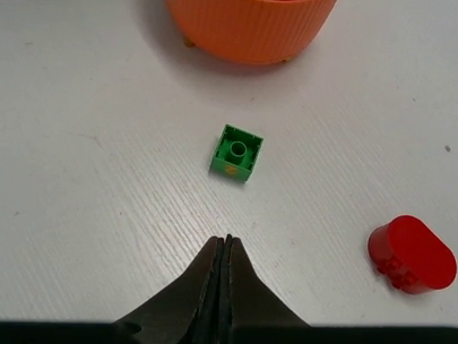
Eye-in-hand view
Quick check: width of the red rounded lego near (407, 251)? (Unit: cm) Roughly 6 cm.
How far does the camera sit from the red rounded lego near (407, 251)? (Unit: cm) Roughly 33 cm.
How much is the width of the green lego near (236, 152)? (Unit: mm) Roughly 32 mm.
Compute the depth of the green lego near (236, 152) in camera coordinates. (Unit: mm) Roughly 353 mm.
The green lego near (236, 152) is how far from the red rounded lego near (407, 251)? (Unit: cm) Roughly 15 cm.
